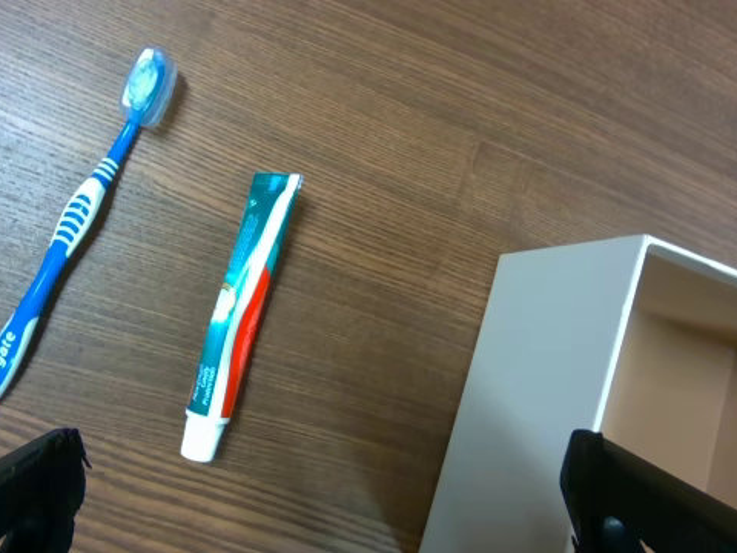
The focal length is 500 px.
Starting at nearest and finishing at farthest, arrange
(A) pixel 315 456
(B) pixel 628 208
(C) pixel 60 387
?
(C) pixel 60 387
(A) pixel 315 456
(B) pixel 628 208

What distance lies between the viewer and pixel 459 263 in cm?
28.9

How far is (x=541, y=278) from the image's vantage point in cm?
25.1

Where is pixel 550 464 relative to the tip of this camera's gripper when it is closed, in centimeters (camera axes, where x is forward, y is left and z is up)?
(10.8, -8.1, -4.1)

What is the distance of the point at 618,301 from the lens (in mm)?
198

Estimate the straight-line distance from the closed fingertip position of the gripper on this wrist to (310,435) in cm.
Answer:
17.3

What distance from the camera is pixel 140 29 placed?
0.796 ft

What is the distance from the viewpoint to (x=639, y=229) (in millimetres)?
328

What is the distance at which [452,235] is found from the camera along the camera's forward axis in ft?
0.947

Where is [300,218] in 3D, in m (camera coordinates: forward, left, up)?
(0.263, 0.037, 0.030)

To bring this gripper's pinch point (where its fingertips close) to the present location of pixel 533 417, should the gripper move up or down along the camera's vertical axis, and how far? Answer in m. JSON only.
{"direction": "down", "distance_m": 0.027}

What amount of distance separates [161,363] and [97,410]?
37 mm

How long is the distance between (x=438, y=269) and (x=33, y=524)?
23.2cm

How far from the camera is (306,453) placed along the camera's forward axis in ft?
0.846

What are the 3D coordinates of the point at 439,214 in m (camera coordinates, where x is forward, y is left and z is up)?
(0.287, -0.040, 0.035)

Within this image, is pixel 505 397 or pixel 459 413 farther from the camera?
pixel 459 413

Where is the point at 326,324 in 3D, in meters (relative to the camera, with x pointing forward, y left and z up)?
(0.264, 0.023, -0.026)

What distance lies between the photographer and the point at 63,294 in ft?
0.742

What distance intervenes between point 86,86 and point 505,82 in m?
0.232

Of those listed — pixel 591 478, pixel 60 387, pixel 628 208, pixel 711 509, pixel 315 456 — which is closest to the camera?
pixel 711 509

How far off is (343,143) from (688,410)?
274 millimetres

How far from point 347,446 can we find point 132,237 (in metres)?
0.154

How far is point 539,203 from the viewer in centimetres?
30.7

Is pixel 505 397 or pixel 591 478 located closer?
pixel 591 478

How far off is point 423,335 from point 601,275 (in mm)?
100

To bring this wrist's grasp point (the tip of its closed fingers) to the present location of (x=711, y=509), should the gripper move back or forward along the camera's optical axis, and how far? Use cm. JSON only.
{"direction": "back", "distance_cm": 2.8}
